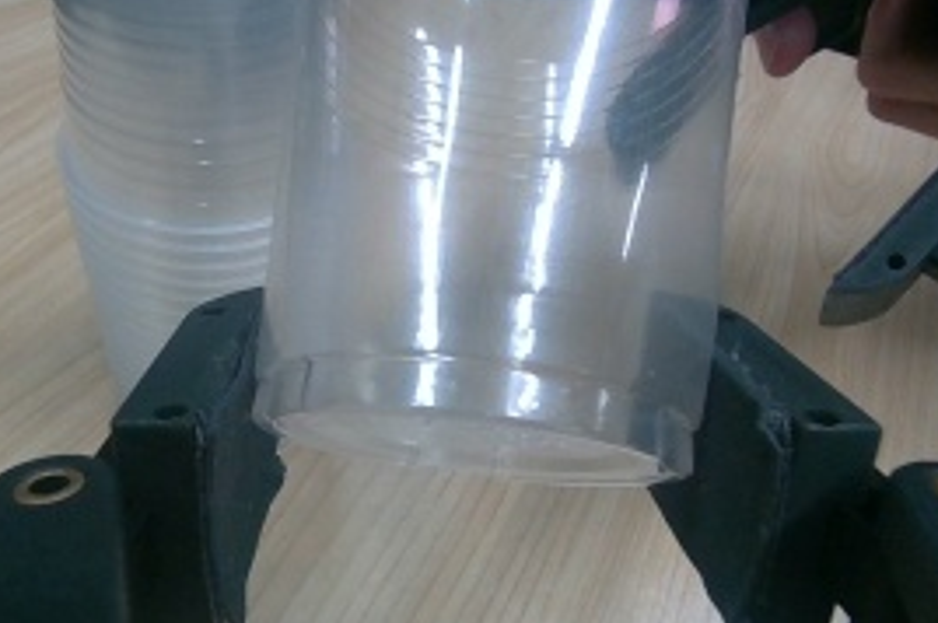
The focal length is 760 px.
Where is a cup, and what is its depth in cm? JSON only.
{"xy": [495, 274], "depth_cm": 7.8}
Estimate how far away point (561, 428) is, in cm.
7.6
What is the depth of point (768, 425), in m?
0.077
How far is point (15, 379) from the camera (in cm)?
24.5
